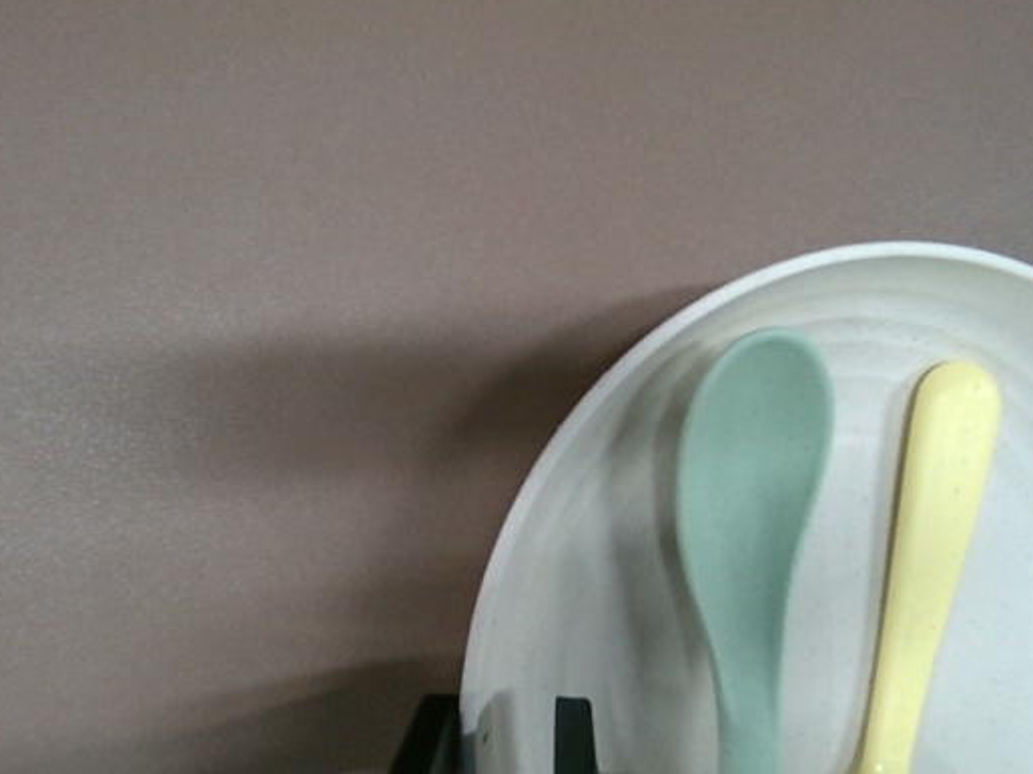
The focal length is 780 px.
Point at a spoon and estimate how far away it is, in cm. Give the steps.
Position in the image: (759, 418)
Opposite edges: (716, 710), (771, 329)
Apparent size = sqrt((771 - 716)^2 + (710 - 329)^2) = 385 px
Actual size ≈ 8.5 cm
Depth = focal length * actual size / apparent size = 780 * 8.5 / 385 = 17.2 cm
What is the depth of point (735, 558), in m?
0.171
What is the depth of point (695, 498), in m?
0.167
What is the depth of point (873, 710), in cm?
19.3
